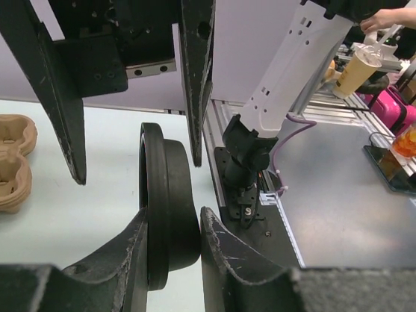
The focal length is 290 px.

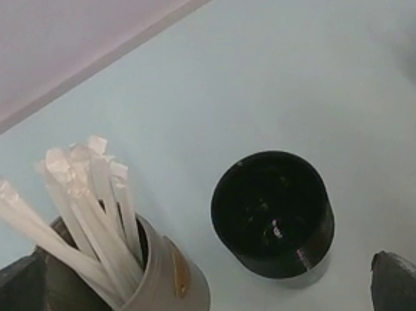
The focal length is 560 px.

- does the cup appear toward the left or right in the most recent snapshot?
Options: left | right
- right
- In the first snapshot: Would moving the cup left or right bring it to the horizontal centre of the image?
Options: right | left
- left
